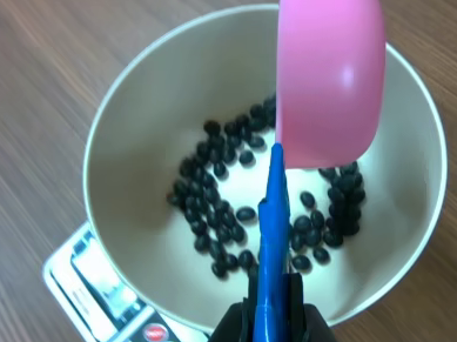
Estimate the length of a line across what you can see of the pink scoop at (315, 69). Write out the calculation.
True size ~ 3.4 cm
Edges: (277, 69), (383, 69)
Apparent size = 383 - 277 = 106 px
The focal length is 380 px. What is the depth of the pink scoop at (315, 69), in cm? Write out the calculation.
Distance from the camera = focal length * true size / apparent size = 380 * 3.4 / 106 = 12.2 cm
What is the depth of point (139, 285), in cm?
16.4
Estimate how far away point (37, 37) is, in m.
0.35
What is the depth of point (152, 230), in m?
0.21
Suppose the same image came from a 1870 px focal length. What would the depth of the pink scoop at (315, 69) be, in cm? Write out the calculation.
Distance from the camera = focal length * true size / apparent size = 1870 * 3.4 / 106 = 60.0 cm
